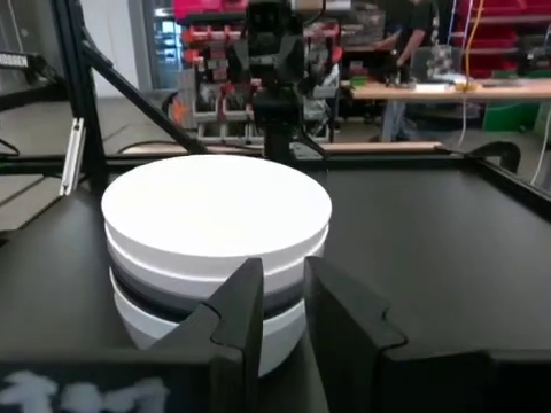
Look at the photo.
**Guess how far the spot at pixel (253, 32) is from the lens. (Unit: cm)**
52cm

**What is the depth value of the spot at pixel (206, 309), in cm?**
7cm

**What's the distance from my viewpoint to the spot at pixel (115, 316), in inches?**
13in

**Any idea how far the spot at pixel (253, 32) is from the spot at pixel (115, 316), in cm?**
41cm

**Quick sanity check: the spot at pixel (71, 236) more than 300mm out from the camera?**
yes

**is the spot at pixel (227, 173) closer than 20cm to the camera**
no

